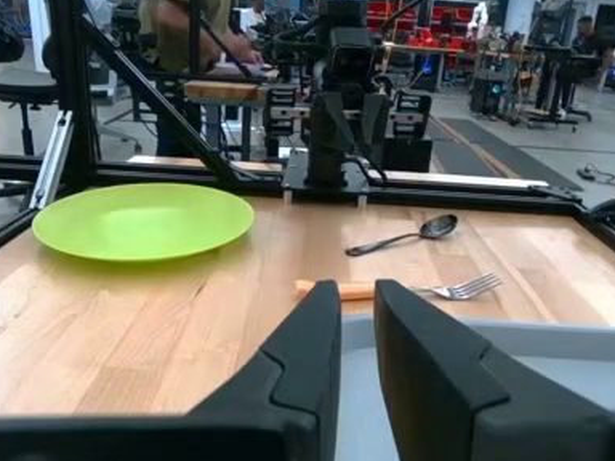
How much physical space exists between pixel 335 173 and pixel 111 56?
359 millimetres

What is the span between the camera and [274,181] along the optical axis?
764mm

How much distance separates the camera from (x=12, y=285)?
487 millimetres

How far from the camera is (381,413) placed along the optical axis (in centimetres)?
34.8

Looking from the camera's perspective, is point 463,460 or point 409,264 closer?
point 463,460

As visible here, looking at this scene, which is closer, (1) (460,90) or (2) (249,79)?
(2) (249,79)

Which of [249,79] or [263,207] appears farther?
[249,79]

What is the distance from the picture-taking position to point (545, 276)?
563 millimetres

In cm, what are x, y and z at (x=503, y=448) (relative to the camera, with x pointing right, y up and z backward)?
(2.0, -2.3, -5.4)

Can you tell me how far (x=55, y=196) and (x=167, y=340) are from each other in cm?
38.3

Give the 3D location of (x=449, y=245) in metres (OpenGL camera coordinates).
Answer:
(0.173, -0.018, -0.631)

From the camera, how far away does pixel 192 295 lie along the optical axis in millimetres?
488

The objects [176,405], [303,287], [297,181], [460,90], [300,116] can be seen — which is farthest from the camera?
[460,90]

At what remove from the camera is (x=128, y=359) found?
393mm

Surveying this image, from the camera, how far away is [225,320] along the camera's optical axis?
449mm

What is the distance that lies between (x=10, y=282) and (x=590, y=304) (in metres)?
0.56

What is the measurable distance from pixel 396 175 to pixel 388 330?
78.1cm

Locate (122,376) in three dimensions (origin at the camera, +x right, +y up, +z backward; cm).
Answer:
(-13.1, -10.4, -37.2)

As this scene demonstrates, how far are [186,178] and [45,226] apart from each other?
239mm

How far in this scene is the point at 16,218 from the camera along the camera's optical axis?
625 millimetres

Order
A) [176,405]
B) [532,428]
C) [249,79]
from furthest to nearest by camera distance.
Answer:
1. [249,79]
2. [176,405]
3. [532,428]

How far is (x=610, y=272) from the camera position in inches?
22.83

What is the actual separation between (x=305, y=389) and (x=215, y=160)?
2.387 ft
